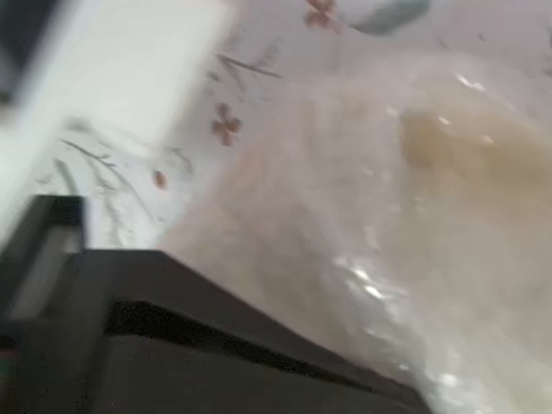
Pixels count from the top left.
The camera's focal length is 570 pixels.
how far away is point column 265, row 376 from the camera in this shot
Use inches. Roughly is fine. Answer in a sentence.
The range from the camera to point column 265, row 376 is 5 inches.
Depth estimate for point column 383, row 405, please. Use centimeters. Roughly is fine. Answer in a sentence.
From where the picture was taken, point column 383, row 405 is about 13 centimeters away.
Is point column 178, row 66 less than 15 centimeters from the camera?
Yes
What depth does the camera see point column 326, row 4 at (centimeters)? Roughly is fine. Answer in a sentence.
From where the picture was taken, point column 326, row 4 is about 17 centimeters away.
